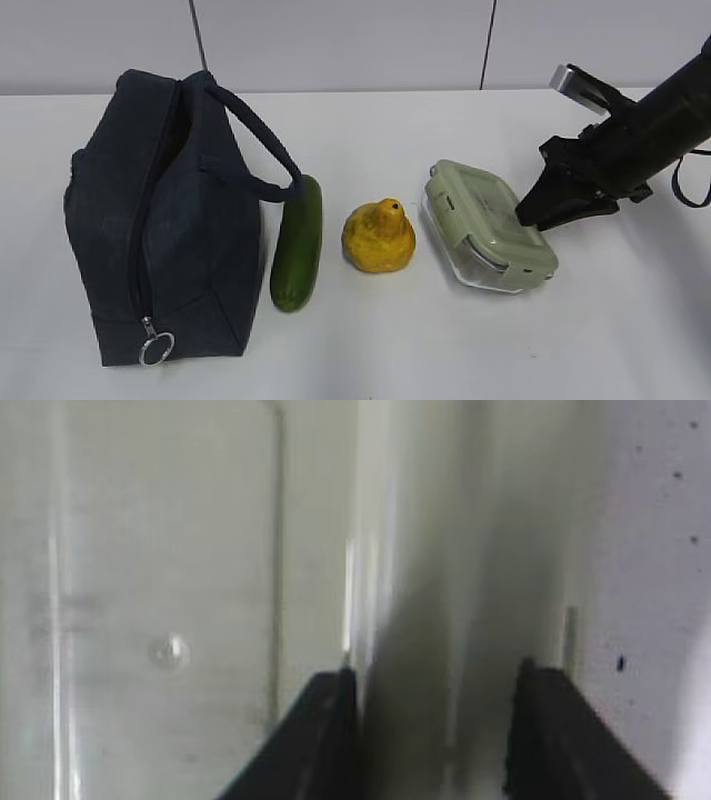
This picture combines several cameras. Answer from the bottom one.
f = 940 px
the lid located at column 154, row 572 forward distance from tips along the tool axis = 0.6 in
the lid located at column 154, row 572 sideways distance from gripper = Left: 1.5 in
